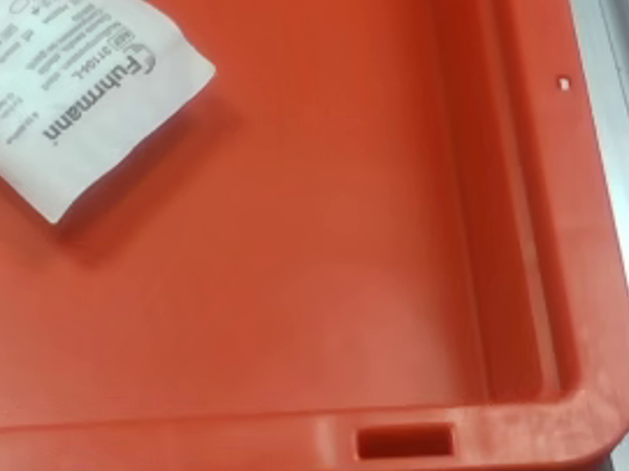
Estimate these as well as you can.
distance from camera to the point at (581, 203) = 0.346 meters
straight-line distance the point at (604, 402) to the point at (579, 84) = 0.085 meters
measured depth of the point at (604, 402) = 0.323 meters
the point at (579, 84) camera depth = 0.361 meters
the point at (391, 437) depth (from camera) = 0.320 meters
range to the point at (84, 1) = 0.422 meters
the point at (528, 428) camera distance = 0.321 meters
range the point at (391, 437) to the point at (84, 1) = 0.177 meters
